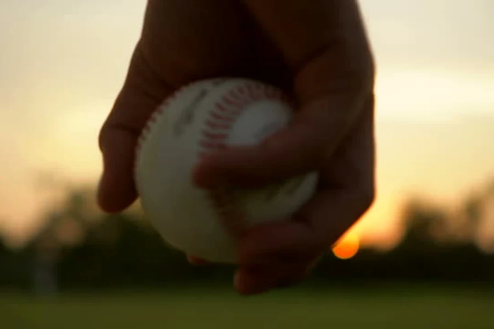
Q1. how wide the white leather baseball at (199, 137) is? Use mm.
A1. About 72 millimetres, judging by the image.

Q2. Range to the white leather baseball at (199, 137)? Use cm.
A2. It's about 48.1 centimetres away.

